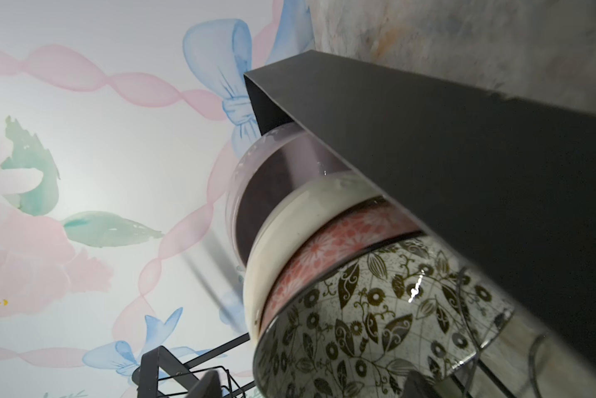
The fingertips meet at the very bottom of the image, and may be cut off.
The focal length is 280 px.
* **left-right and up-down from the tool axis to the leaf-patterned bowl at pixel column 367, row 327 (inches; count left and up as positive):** [-1.1, -1.2]
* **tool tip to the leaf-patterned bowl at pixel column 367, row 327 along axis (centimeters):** 5.8
